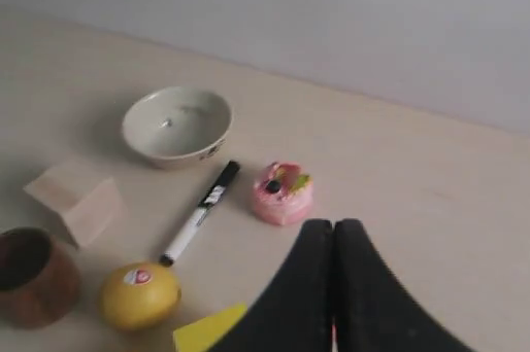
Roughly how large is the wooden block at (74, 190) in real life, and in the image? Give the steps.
Real size ≈ 8.2 cm
Endpoints: (52, 167), (107, 225)
Apparent size = √((107 - 52)² + (225 - 167)²) = 80 px
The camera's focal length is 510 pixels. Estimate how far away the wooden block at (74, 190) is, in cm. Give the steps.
Distance = focal length × real size / apparent size = 510 × 8.2 / 80 = 52.3 cm
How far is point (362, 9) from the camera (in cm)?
63.6
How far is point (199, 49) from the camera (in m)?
0.787
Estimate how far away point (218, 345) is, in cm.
7.0
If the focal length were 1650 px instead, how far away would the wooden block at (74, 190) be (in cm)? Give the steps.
Distance = focal length × real size / apparent size = 1650 × 8.2 / 80 = 169.1 cm
